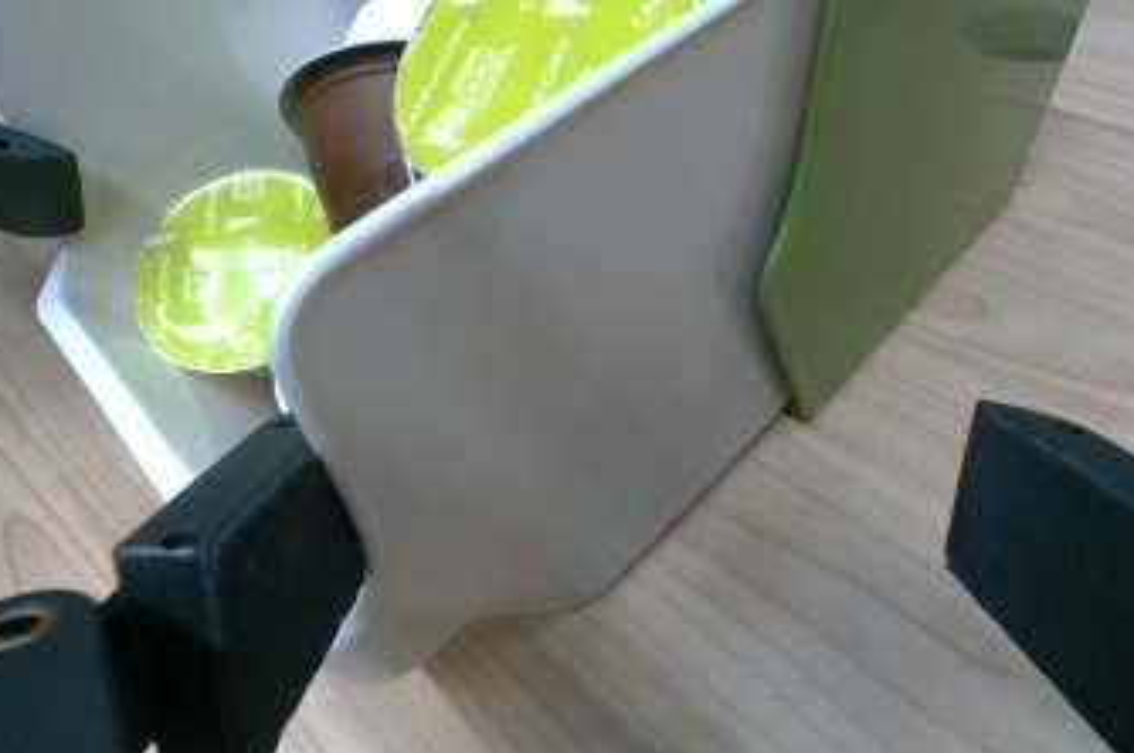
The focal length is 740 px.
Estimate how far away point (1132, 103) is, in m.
0.261
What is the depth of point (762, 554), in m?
0.166
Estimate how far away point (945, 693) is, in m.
0.143
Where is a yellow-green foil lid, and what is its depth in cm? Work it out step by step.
Position in the image: (229, 242)
Edges: (176, 362), (270, 170)
Apparent size = sqrt((270 - 176)^2 + (362 - 170)^2) = 214 px
Actual size ≈ 4.7 cm
Depth = focal length * actual size / apparent size = 740 * 4.7 / 214 = 16.3 cm
